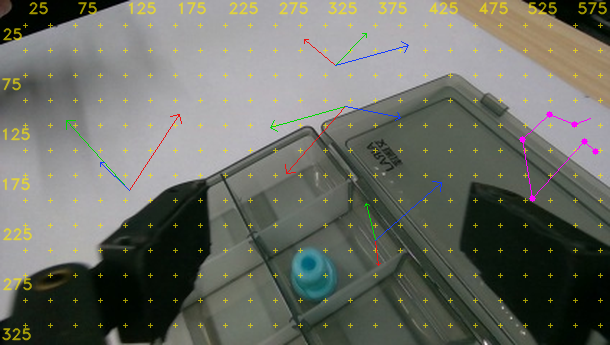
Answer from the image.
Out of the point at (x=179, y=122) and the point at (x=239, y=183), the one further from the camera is the point at (x=179, y=122).
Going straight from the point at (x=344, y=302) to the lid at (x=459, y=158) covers 0.130m.
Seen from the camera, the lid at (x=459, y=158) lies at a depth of 0.223m.
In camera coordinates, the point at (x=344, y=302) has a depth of 0.176m.
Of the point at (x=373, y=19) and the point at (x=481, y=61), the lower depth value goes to the point at (x=481, y=61).
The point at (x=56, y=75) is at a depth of 0.334m.
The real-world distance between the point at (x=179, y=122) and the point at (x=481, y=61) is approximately 0.275m.
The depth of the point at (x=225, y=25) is 0.350m.
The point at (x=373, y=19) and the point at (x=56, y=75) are 0.343m apart.
